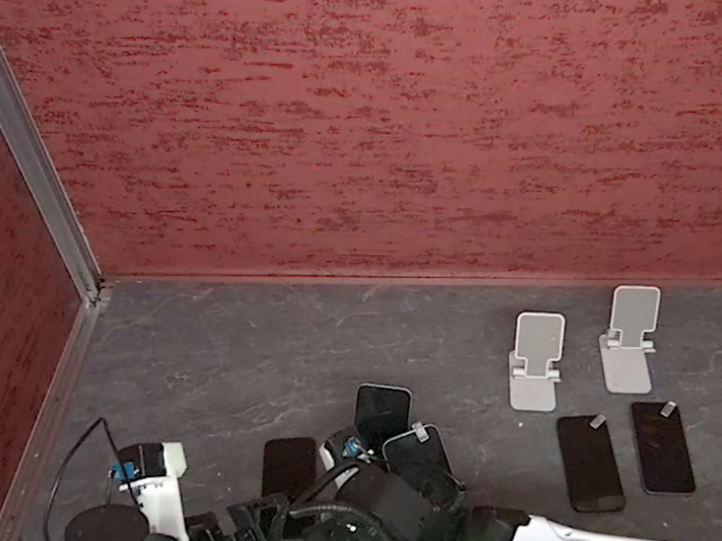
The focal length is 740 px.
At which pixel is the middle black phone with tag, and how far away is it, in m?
(594, 475), 1.003 m
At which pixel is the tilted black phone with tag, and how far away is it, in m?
(416, 458), 0.869 m
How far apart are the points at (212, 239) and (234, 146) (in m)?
0.193
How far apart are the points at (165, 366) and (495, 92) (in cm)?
63.0
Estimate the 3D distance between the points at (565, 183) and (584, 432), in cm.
37.5
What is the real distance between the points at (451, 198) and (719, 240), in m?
0.448
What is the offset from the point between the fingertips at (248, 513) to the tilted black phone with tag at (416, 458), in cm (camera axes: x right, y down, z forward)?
16.8, -3.4, 14.2
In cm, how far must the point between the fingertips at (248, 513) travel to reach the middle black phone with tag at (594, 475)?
49.6
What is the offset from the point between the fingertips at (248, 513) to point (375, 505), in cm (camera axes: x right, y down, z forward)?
13.2, -3.4, -13.0
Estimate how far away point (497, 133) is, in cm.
103.5
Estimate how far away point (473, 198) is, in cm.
112.0
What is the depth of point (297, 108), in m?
1.005
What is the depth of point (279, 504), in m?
0.693
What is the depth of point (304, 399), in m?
1.087
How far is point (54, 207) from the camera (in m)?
1.123
